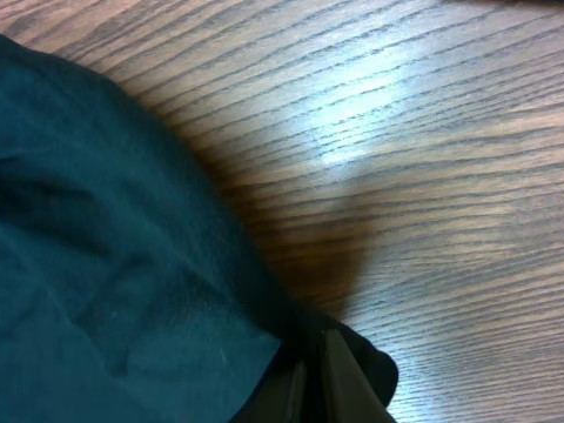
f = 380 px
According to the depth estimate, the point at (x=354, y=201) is 7.9 inches from the camera.
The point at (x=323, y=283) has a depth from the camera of 8.3 inches.
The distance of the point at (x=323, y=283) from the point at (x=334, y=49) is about 4.9 inches.
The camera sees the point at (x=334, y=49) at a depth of 7.5 inches.
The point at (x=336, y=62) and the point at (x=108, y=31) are 5.1 inches apart.
